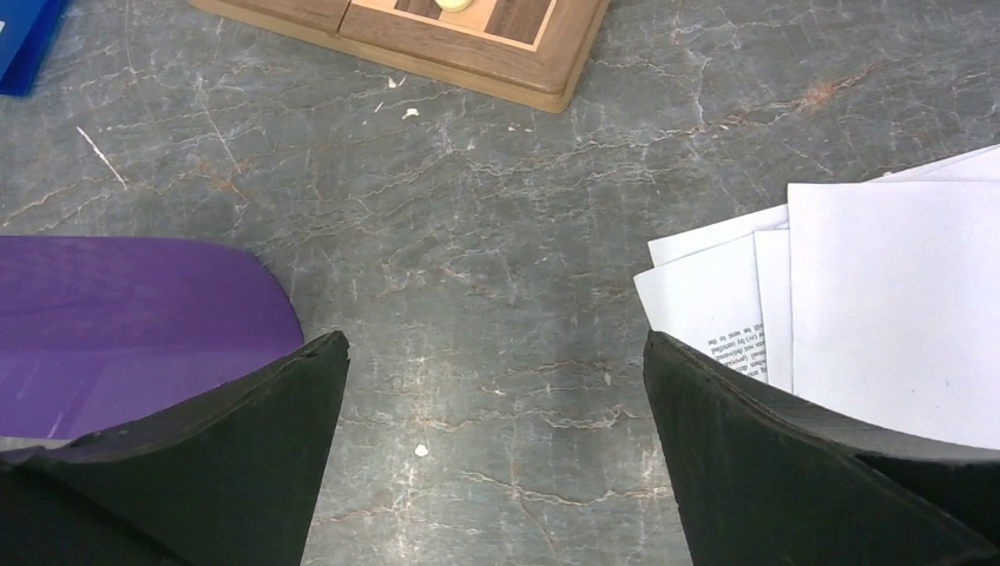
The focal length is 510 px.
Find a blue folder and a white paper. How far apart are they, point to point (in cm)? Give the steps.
Blue folder: pixel (26, 46), depth ≈ 37.4 cm
White paper: pixel (699, 295), depth ≈ 26.9 cm
Difference in the image plane ≈ 49.0 cm
Depth difference = 37.4 - 26.9 = 10.5 cm
Distance = √(difference in the image plane² + depth difference²) = √(49.0² + 10.5²) = 50.1 cm
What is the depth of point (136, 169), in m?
0.351
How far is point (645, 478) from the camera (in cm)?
26.2
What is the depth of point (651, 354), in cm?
14.3
